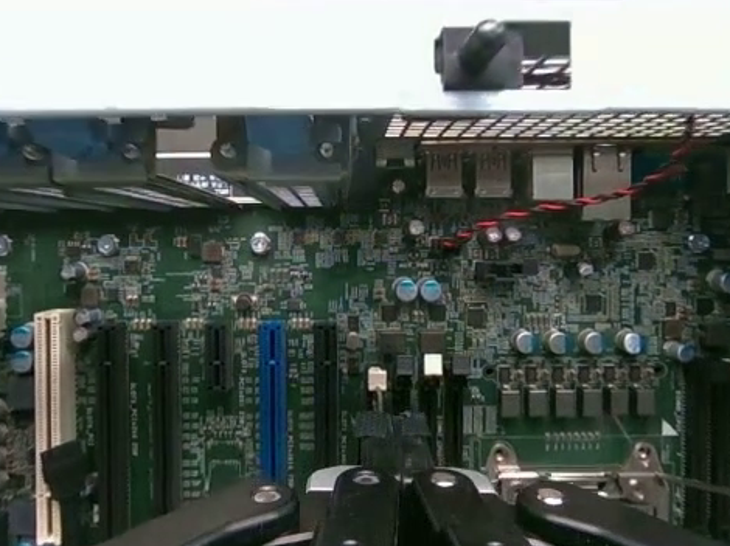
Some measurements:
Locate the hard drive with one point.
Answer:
Not in the image
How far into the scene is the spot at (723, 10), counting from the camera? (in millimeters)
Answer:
87
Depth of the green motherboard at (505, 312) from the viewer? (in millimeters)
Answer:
240
